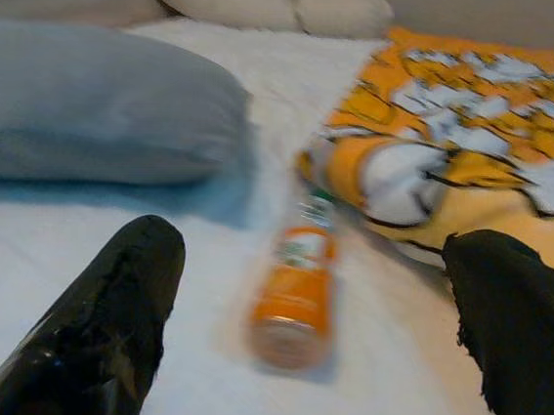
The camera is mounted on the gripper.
(1) Estimate how far the surface at 440,308 lies from the surface at 380,108 in the physical scene.
Solution: 37.2 cm
(2) Depth estimate for the surface at 394,30, please.
Solution: 102.8 cm
(3) Which of these is closer to the viewer: the bottle or the surface at 52,231?
Solution: the bottle
